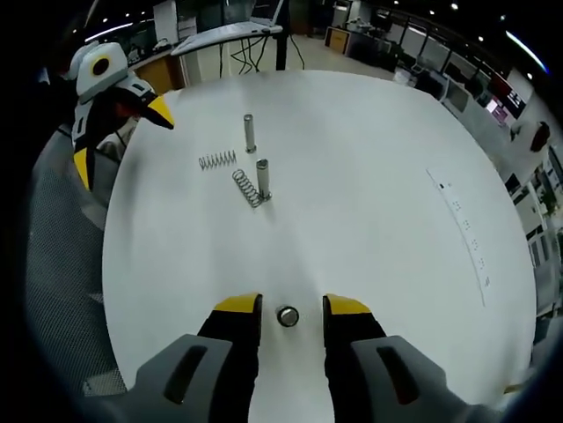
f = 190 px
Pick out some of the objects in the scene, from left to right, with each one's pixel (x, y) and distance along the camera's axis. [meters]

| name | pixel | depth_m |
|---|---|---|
| metal coil spring | [209, 161] | 0.245 |
| metal coil spring | [247, 189] | 0.227 |
| metal cylinder | [248, 119] | 0.206 |
| metal cylinder | [262, 169] | 0.174 |
| metal cylinder | [287, 315] | 0.114 |
| white desk | [294, 189] | 0.233 |

